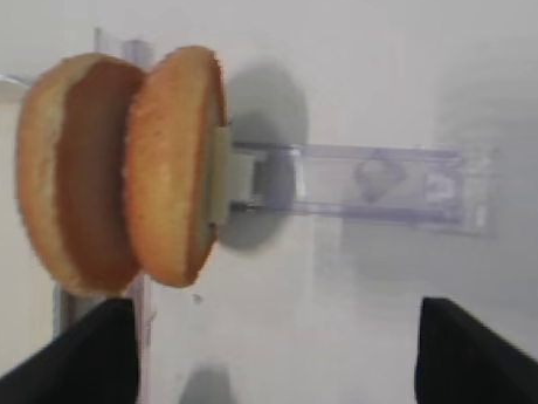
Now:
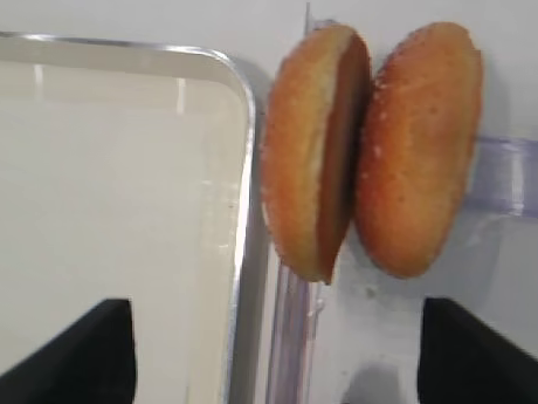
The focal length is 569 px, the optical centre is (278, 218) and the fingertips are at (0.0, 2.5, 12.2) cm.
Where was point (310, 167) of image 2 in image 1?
[42, 193]
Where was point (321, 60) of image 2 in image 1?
[49, 91]
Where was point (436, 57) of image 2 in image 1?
[166, 82]
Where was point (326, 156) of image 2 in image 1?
[61, 181]
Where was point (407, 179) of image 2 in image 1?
[143, 198]
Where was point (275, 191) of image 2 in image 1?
[25, 217]
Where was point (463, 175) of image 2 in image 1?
[194, 191]
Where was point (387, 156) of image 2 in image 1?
[129, 177]
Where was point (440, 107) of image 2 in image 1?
[163, 130]
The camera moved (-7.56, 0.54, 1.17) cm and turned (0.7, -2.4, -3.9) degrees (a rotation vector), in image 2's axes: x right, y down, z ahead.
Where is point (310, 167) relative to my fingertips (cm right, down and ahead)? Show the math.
In image 1: (42, 193)
Lens distortion: small
Corrected for the turn = (42, 193) rotated by (-0.7, 2.4, 3.9) degrees = (72, 185)
Parallax in x = 72 − 310 = -238 px
Pixels from centre = 72 − 278 = -206 px
Depth = (focal length × move right − pixels from centre × move ahead) ÷ parallax = (569 × (-7.56) − (-206) × 1.17) ÷ (-238) = (-4301.64 − (-241.02)) ÷ (-238) = -4060.62 ÷ (-238) = 17.1 cm
Right of the camera = (x − centre x) × depth ÷ focal length = (310 − 278) × 17.1 ÷ 569 = 1.0 cm
Down from the camera = (y − centre y) × depth ÷ focal length = (167 − 218) × 17.1 ÷ 569 = -1.5 cm
From the fingertips = (right, down, depth) − fingertips = (1.0, -1.5, 17.1) − (0.0, 2.5, 12.2) = (1.0, -4.0, 4.9) cm
Between the fingers? no
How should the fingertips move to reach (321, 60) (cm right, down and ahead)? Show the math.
In image 1: (49, 91)
Lens distortion: small
Corrected for the turn = (49, 91) rotated by (-0.7, 2.4, 3.9) degrees = (86, 86)
Parallax in x = 86 − 321 = -235 px
Pixels from centre = 86 − 278 = -192 px
Depth = (focal length × move right − pixels from centre × move ahead) ÷ parallax = (569 × (-7.56) − (-192) × 1.17) ÷ (-235) = (-4301.64 − (-224.64)) ÷ (-235) = -4077 ÷ (-235) = 17.3 cm
Right of the camera = (x − centre x) × depth ÷ focal length = (321 − 278) × 17.3 ÷ 569 = 1.3 cm
Down from the camera = (y − centre y) × depth ÷ focal length = (60 − 218) × 17.3 ÷ 569 = -4.8 cm
From the fingertips = (right, down, depth) − fingertips = (1.3, -4.8, 17.3) − (0.0, 2.5, 12.2) = (1.3, -7.3, 5.1) cm
Between the fingers? no
